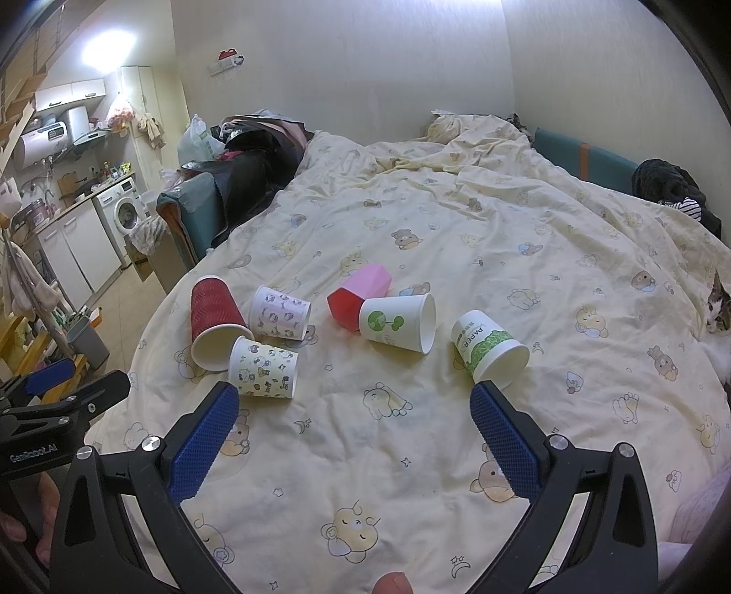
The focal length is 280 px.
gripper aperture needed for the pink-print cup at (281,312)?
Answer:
7.6 centimeters
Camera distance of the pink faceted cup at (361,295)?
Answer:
35.8 centimeters
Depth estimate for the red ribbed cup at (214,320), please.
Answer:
31.6 centimeters
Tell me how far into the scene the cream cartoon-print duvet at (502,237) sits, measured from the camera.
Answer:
49.5 centimeters
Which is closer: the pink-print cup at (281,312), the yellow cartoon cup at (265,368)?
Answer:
The yellow cartoon cup
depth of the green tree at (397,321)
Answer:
31.1 centimeters
